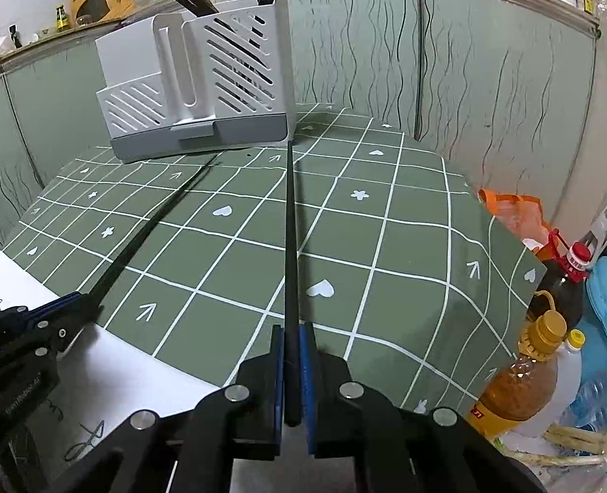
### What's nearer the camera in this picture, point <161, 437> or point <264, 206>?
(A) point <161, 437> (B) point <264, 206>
(A)

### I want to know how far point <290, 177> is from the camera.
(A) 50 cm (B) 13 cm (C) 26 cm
(C)

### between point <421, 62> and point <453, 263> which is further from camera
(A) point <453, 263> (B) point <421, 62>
(B)

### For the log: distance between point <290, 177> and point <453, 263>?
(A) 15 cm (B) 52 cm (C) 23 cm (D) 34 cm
(A)

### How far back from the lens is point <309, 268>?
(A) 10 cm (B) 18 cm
(B)

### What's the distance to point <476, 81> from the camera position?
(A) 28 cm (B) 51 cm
(B)

